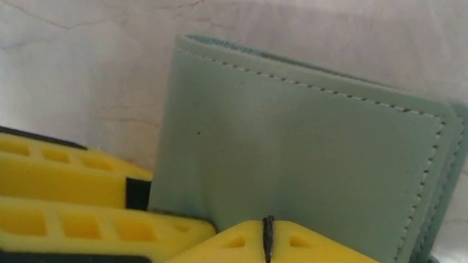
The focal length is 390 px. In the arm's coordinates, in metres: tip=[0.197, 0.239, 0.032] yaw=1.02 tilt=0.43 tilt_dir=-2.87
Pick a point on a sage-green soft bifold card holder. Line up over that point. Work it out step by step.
Sage-green soft bifold card holder: pixel (354, 158)
Spot straight below the gripper: (293, 201)
Offset right in the picture: about 0.019 m
Offset up in the picture: about 0.022 m
Picture right, in the arm's axes = (cos(yaw), sin(yaw)) = (cos(1.02), sin(1.02)) = (0.523, 0.852)
Picture up, in the arm's axes = (-sin(yaw), cos(yaw)) = (-0.852, 0.523)
Move = offset right * picture right + offset up * picture up = 0.019 * (0.523, 0.852) + 0.022 * (-0.852, 0.523) = (-0.009, 0.028) m
New position = tip + move = (0.197, 0.239) + (-0.009, 0.028) = (0.188, 0.267) m
Distance to move = sqrt((-0.009)^2 + 0.028^2) = 0.029 m
Already lined up (within 0.02 m)? 0.029 >= 0.02, so no
